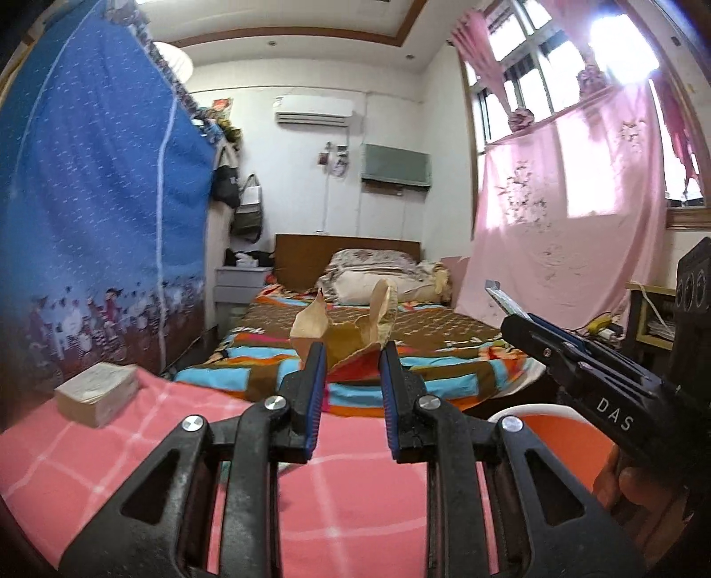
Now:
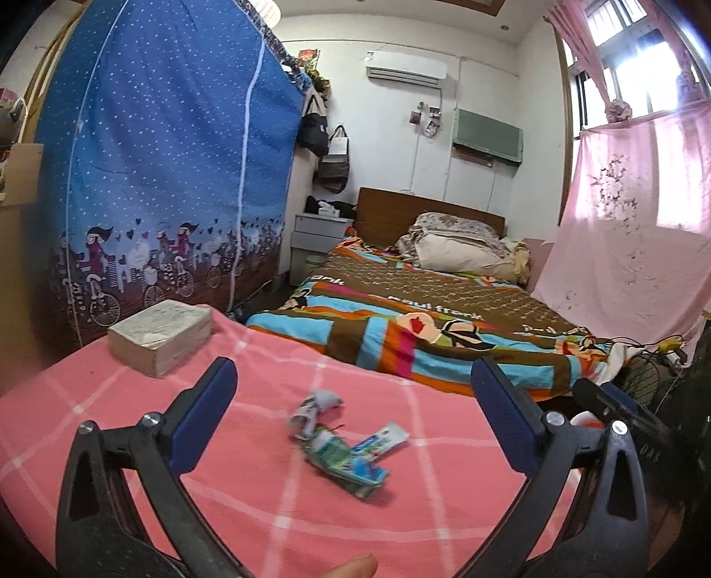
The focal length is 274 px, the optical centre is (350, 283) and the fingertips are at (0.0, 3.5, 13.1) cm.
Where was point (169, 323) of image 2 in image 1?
[103, 382]
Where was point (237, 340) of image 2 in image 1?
[159, 392]
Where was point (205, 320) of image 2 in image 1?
[131, 377]
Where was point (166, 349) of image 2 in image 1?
[102, 403]
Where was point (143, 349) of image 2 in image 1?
[84, 405]
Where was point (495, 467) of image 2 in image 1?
[391, 474]
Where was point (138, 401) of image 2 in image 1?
[87, 448]
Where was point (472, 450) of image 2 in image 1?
[366, 462]
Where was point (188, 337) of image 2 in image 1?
[119, 393]
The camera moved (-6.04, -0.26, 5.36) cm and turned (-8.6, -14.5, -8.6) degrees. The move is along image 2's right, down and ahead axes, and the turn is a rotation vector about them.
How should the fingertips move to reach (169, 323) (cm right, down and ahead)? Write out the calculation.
In image 1: (103, 382)
Lens distortion: too large to triangulate
Depth by eye ~ 27.4 cm
Right of the camera ~ -21.6 cm
Down from the camera ~ 4.8 cm
From the fingertips = (right, down, depth) - fingertips = (-21.6, 4.8, 27.4) - (0.0, 3.5, 13.1) = (-21.6, 1.3, 14.3) cm
Between the fingers? no
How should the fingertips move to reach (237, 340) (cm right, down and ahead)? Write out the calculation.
In image 1: (159, 392)
Lens distortion: too large to triangulate
Depth by eye ~ 32.2 cm
Right of the camera ~ -14.3 cm
Down from the camera ~ 7.2 cm
From the fingertips = (right, down, depth) - fingertips = (-14.3, 7.2, 32.2) - (0.0, 3.5, 13.1) = (-14.3, 3.7, 19.1) cm
Between the fingers? no
